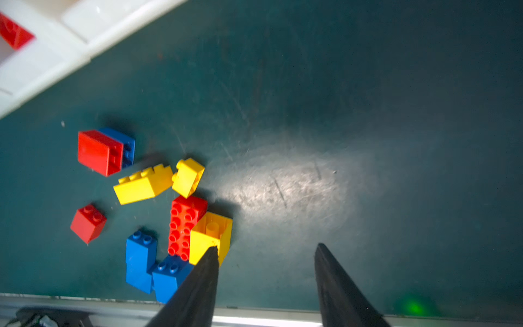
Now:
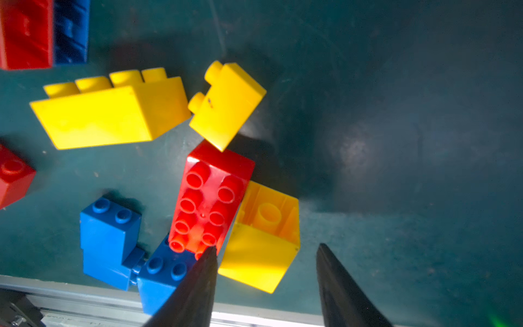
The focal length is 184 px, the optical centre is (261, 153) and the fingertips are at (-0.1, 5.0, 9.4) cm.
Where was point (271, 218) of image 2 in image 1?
[212, 229]
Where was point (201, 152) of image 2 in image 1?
[178, 199]
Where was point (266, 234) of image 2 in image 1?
[211, 238]
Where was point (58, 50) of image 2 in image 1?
[123, 163]
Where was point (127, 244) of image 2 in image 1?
[149, 257]
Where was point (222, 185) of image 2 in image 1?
[186, 213]
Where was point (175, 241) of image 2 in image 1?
[170, 248]
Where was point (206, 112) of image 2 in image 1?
[177, 180]
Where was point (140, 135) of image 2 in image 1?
[151, 194]
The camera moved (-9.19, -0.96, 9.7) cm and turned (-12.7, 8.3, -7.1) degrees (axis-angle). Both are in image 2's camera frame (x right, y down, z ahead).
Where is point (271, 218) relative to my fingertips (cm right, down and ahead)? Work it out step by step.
Match in image 1: (212, 229)
Lens distortion: small
Without the rotation = (212, 229) rotated by (12.7, -8.3, 7.1) degrees = (179, 179)
Disparity in x = 179 - 271 = -92 px
Pixels from centre = 179 - 261 = -82 px
Depth = (focal length × move right - pixels from centre × move ahead) / disparity = (184 × (-9.19) - (-82) × 9.7) / (-92) = (-1690.96 - (-795.4)) / (-92) = -895.56 / (-92) = 9.7 cm
Right of the camera ≈ 0.5 cm
Down from the camera ≈ 3.2 cm
From the fingertips = (right, down, depth) - fingertips = (0.5, 3.2, 9.7) - (-0.1, 5.0, 9.4) = (0.6, -1.8, 0.3) cm
Would closing now pinch that exact spot? maybe
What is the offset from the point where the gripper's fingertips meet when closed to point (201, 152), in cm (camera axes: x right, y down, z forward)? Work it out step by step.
Match in image 1: (178, 199)
Lens distortion: small
Without the rotation = (178, 199) rotated by (12.7, -8.3, 7.1) degrees = (143, 147)
Disparity in x = 143 - 201 = -58 px
Pixels from centre = 143 - 261 = -118 px
Depth = (focal length × move right - pixels from centre × move ahead) / disparity = (184 × (-9.19) - (-118) × 9.7) / (-58) = (-1690.96 - (-1144.6)) / (-58) = -546.36 / (-58) = 9.4 cm
Right of the camera = (x - centre x) × depth / focal length = (201 - 261) × 9.4 / 184 = -3.1 cm
Down from the camera = (y - centre y) × depth / focal length = (152 - 153) × 9.4 / 184 = -0.1 cm
From the fingertips = (right, down, depth) - fingertips = (-3.1, -0.1, 9.4) - (-0.1, 5.0, 9.4) = (-3.0, -5.1, 0.0) cm
Would closing now pinch that exact spot? no
